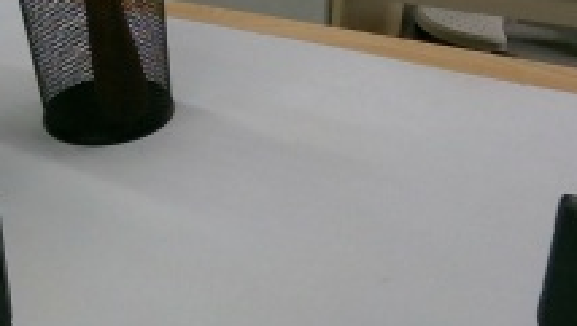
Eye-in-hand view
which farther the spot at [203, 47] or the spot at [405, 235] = spot at [203, 47]
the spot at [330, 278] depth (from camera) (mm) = 250
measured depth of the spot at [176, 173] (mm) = 314
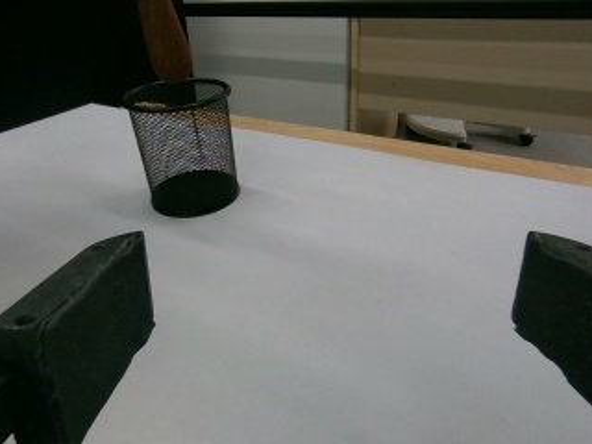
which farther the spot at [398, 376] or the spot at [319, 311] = spot at [319, 311]
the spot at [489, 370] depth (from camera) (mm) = 209
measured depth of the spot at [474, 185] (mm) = 377
